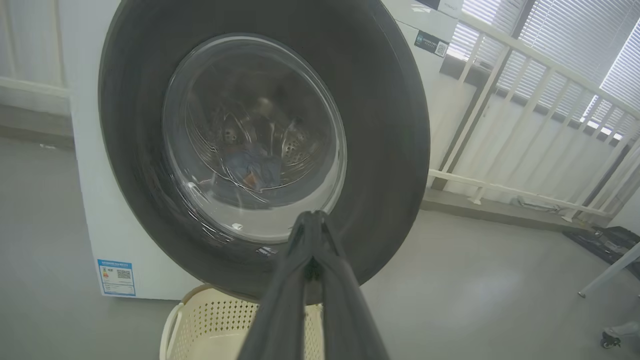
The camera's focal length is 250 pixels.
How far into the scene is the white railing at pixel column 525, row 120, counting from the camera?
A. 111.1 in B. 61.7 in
B
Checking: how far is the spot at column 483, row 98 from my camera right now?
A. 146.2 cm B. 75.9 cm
A
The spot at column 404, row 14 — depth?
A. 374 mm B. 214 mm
A
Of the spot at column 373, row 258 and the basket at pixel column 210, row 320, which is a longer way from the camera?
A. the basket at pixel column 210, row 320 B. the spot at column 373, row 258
A
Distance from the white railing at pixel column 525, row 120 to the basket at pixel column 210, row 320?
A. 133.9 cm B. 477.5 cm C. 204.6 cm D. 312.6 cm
C
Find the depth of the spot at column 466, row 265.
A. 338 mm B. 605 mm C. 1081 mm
C
